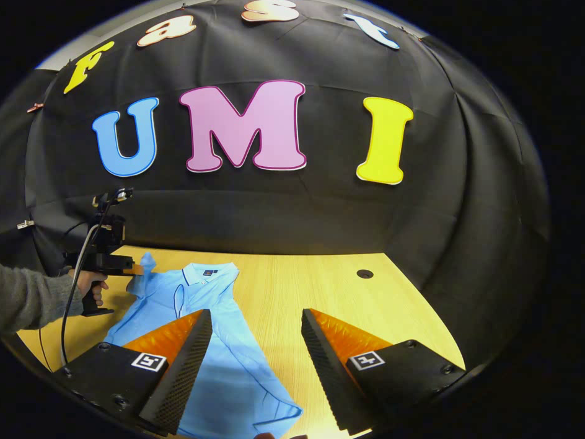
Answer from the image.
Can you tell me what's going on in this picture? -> A wide-angle view from a gripper shows a light blue shirt lying on a wooden table, a hand holding another gripper device at the left, and colourful letters on a black backdrop.
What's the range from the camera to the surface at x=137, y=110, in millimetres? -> 387
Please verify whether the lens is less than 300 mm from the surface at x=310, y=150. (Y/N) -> N
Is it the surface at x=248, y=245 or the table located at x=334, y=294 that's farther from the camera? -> surface at x=248, y=245
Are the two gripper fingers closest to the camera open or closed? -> They are open, with a gap between them.
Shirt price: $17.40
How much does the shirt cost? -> $17.40
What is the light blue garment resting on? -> It is lying on the wooden table.
